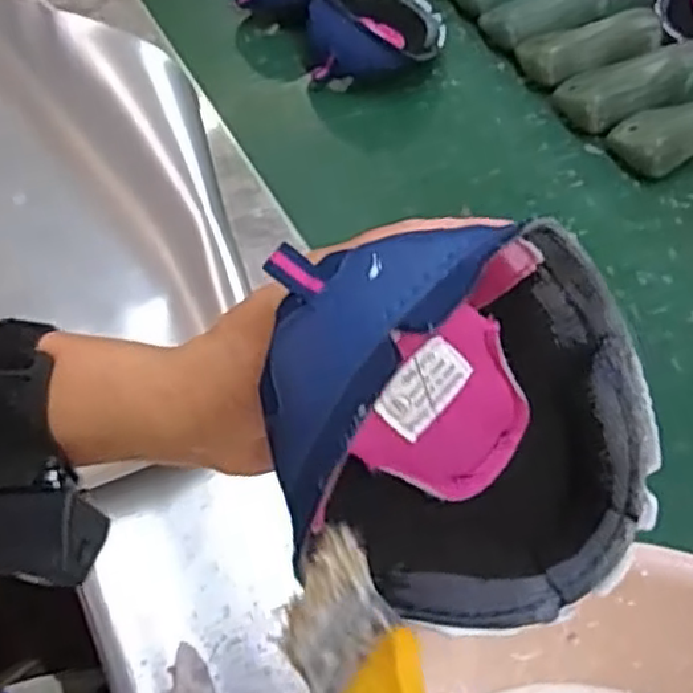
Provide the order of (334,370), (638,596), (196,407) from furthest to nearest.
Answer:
1. (638,596)
2. (196,407)
3. (334,370)

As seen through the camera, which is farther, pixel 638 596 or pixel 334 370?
pixel 638 596

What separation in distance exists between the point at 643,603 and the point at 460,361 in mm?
209

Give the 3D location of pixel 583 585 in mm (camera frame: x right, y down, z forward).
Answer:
(89, 88, 334)

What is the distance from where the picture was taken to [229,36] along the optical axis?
0.942 metres

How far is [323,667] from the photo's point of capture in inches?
11.34

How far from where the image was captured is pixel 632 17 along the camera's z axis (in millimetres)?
890

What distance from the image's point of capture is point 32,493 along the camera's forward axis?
1.140 feet

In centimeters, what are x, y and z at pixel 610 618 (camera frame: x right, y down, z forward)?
(13.2, 13.3, 44.6)

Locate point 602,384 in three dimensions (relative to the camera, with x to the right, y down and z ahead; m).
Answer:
(0.095, 0.013, 0.324)

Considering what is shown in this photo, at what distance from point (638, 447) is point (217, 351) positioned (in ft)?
0.523

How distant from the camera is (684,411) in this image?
2.165ft

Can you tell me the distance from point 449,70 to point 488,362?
670mm

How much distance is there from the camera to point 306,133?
34.96 inches

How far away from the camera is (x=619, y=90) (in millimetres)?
831

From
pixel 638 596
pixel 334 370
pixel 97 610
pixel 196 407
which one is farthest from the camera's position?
pixel 97 610

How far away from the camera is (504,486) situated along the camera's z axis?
1.162ft

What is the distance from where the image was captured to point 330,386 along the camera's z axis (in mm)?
282

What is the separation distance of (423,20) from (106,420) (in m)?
0.730

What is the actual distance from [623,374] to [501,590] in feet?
0.298

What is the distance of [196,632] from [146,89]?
1.362ft
